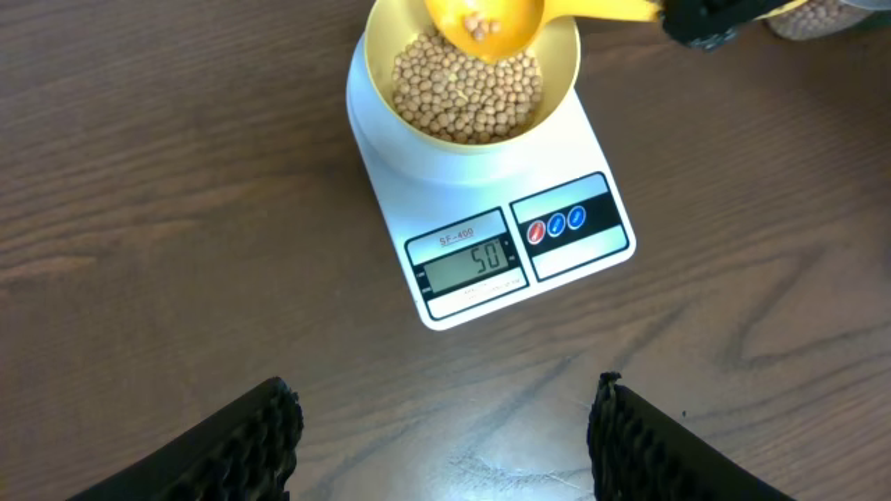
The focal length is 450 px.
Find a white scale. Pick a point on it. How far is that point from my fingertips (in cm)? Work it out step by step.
Where the fingertips would meet: at (445, 411), depth: about 9.5 cm
White scale: at (506, 217), depth: about 29.5 cm
Forward = object depth - fingertip depth = 29.5 - 9.5 = 20.0 cm
Right of the fingertips: about 3.8 cm
Down from the fingertips: about -5.6 cm
Total distance = sqrt(forward^2 + right^2 + down^2) = sqrt(20.0^2 + 3.8^2 + (-5.6)^2) = 21.1 cm
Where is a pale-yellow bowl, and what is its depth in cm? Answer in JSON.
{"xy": [400, 20], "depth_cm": 26.5}
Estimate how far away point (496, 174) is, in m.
0.283
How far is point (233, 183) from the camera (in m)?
0.316
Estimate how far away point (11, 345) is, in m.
0.295
